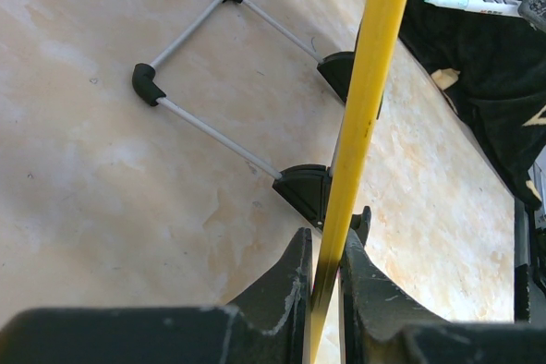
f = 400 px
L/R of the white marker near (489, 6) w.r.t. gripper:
Right
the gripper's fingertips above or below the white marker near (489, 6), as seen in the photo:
Below
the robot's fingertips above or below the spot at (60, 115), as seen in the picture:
Below
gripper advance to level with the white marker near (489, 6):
19.1 centimetres
